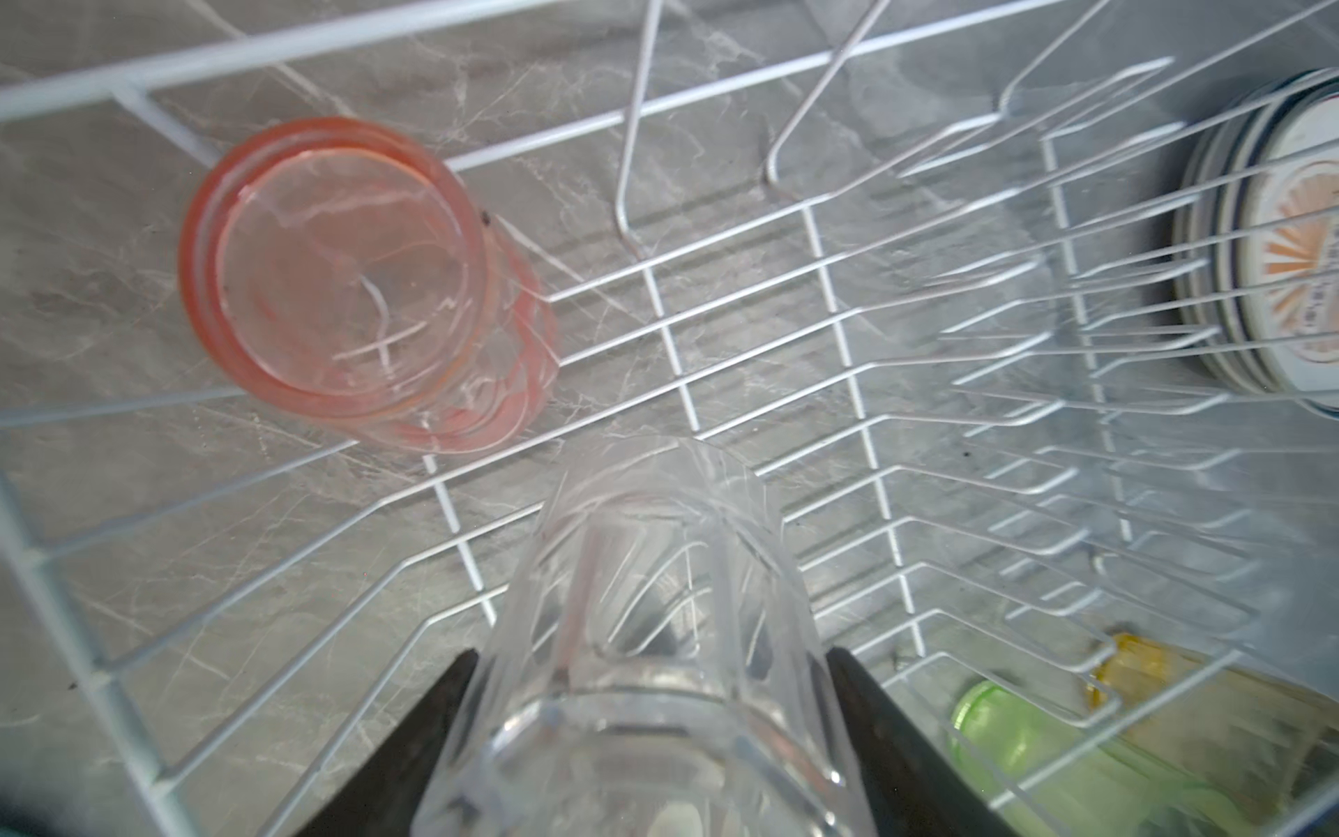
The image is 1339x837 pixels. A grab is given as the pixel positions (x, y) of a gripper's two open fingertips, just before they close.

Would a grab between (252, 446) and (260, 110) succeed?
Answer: No

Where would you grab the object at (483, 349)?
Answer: [[610, 246], [633, 422]]

